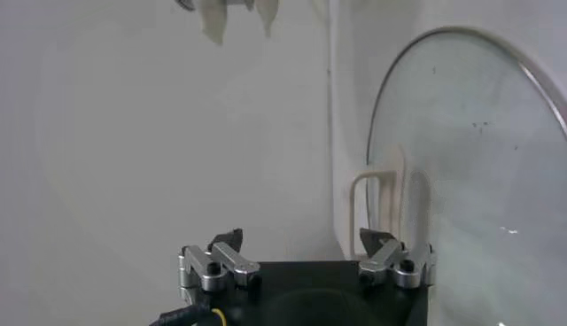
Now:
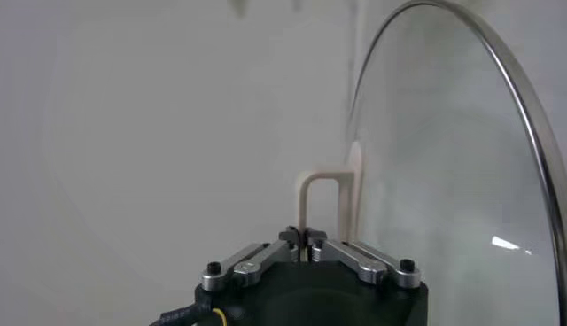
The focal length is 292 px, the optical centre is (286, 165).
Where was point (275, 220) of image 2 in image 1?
[268, 223]
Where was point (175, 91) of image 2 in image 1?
[167, 108]
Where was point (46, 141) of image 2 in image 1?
[46, 161]
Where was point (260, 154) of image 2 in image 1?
[250, 162]
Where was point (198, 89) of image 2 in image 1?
[188, 104]
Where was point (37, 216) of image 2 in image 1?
[41, 233]
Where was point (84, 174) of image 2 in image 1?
[84, 190]
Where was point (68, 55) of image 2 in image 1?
[64, 79]
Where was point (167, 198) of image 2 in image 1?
[164, 209]
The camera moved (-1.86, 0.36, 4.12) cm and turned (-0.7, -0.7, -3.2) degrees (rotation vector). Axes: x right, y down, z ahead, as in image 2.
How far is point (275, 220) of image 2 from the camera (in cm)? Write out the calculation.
In image 1: (268, 223)
Lens distortion: small
Without the rotation = (268, 223) rotated by (0.7, 0.7, 3.2) degrees = (269, 218)
Parallax in x = 269 - 275 = -6 px, too small to triangulate
Estimated depth ≈ 65.1 cm
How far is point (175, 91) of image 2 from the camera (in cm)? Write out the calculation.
In image 1: (167, 108)
Lens distortion: small
Without the rotation = (167, 108) rotated by (0.7, 0.7, 3.2) degrees = (174, 98)
Parallax in y = 98 - 91 = 7 px, too small to triangulate
Estimated depth ≈ 58.4 cm
